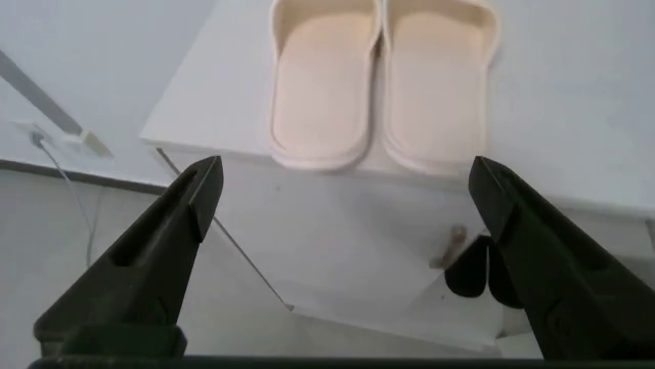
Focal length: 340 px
**Question:** From where the camera stands, is pixel (481, 144) or pixel (203, 350) closer? Use a full sentence.
**Answer:** Between pixel (203, 350) and pixel (481, 144), the nearer to the camera turns out to be pixel (481, 144).

**Question:** what depth is pixel (40, 270) at
Use a full sentence.
**Answer:** In this image, the depth of pixel (40, 270) is roughly 92.7 cm.

**Question:** Find the depth of pixel (370, 351). Use a full sentence.
**Answer:** The camera sees pixel (370, 351) at a depth of 76.6 cm.

**Question:** Could you tell me how far apart pixel (239, 320) and pixel (370, 351) really are? Use a full sentence.
**Answer:** Pixel (239, 320) and pixel (370, 351) are 32.5 cm apart.

